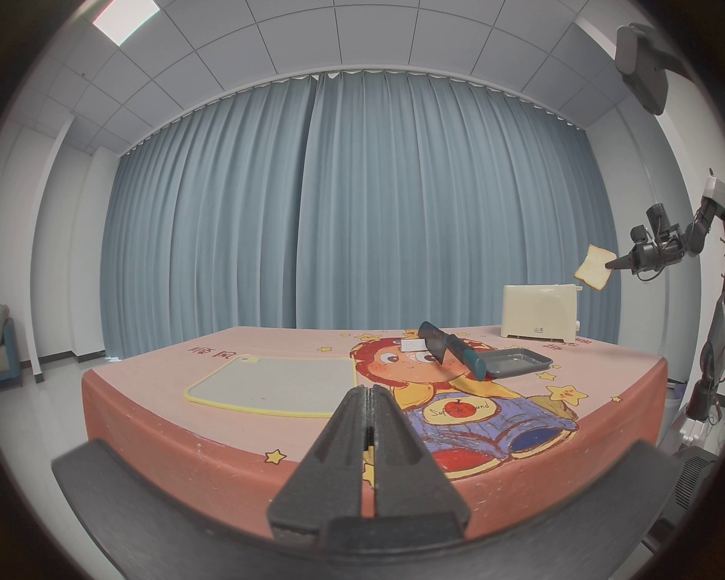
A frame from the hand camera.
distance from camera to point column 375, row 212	118.5 cm
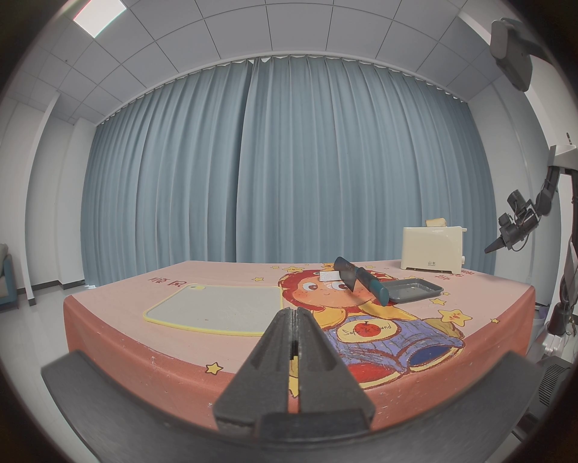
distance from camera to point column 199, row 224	119.9 cm
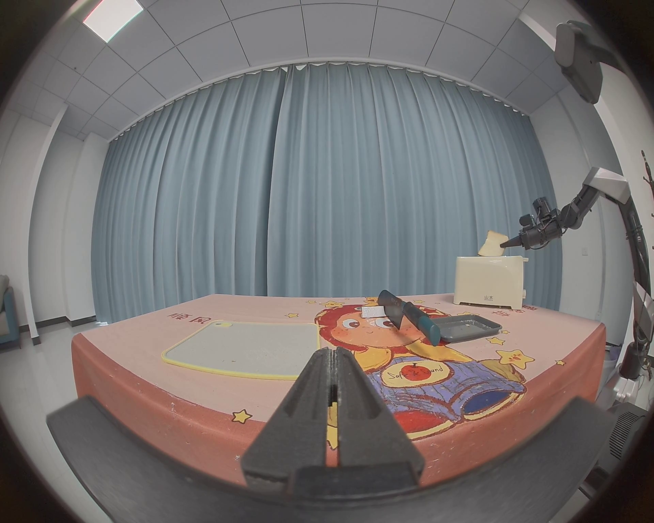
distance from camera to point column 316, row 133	117.8 cm
